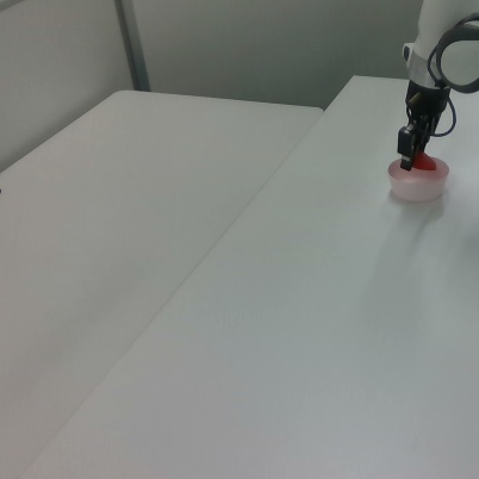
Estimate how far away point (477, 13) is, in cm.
115.4
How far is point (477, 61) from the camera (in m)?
1.08
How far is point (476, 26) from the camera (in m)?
1.09
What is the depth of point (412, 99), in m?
1.28
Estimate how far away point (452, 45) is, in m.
1.09
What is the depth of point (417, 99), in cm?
127.6
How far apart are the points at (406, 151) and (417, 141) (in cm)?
2.9
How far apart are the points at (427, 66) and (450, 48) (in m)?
0.13
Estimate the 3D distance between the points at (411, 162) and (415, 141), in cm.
4.7
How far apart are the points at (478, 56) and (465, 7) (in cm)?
12.6
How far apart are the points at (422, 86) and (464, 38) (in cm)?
20.0
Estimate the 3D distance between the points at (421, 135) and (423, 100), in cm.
7.4
